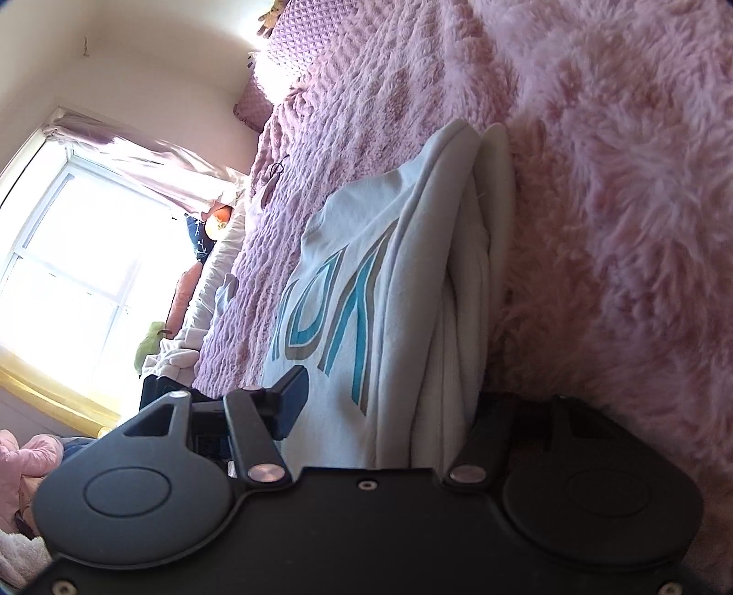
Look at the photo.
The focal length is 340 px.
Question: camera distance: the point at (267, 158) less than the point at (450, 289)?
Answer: No.

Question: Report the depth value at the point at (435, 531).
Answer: Approx. 0.04 m.

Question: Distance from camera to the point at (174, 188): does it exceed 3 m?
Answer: No.

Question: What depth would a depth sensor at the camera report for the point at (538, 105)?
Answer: Approx. 0.13 m.

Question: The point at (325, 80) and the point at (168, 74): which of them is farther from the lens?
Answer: The point at (168, 74).

